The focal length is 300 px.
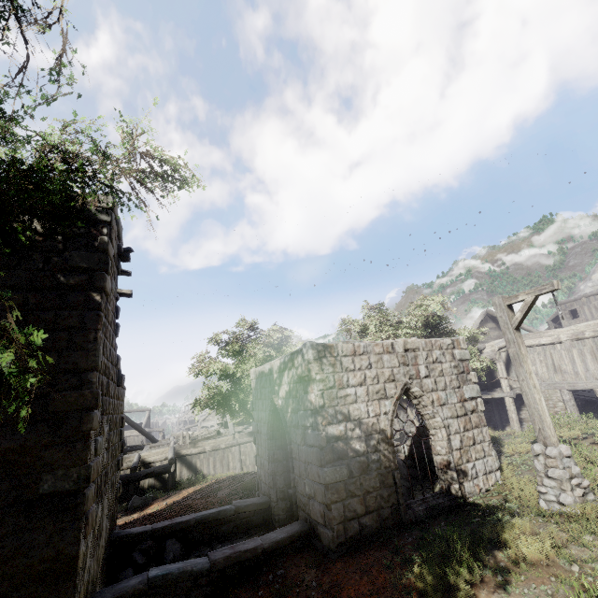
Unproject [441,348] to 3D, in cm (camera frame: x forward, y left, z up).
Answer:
(984, -469, -165)

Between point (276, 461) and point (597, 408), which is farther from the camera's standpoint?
point (597, 408)

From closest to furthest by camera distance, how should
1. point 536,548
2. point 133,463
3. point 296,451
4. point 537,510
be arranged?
point 536,548 < point 537,510 < point 296,451 < point 133,463

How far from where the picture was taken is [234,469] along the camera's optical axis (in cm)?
2330

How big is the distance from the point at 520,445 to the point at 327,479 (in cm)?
881

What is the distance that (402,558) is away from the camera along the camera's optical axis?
19.0ft

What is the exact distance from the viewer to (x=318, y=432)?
7324 mm

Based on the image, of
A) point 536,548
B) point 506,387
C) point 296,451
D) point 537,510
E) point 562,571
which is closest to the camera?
point 562,571

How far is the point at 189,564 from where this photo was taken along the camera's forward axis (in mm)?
6590

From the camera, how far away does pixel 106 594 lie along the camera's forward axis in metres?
5.93

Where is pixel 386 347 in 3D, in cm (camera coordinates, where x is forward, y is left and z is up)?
(895, -262, -144)

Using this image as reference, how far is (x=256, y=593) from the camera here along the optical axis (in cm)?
609

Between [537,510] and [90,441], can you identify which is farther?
[537,510]

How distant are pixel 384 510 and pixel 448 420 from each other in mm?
3316

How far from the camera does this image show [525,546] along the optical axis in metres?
5.08

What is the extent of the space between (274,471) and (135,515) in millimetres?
9128

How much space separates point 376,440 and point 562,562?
378 cm

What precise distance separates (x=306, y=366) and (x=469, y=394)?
5.66m

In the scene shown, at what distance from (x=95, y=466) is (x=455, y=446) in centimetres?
914

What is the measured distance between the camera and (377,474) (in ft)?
24.8

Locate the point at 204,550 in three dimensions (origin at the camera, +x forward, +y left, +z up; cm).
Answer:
(876, 278, -738)

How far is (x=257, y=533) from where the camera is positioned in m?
9.51

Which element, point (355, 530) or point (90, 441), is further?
point (355, 530)
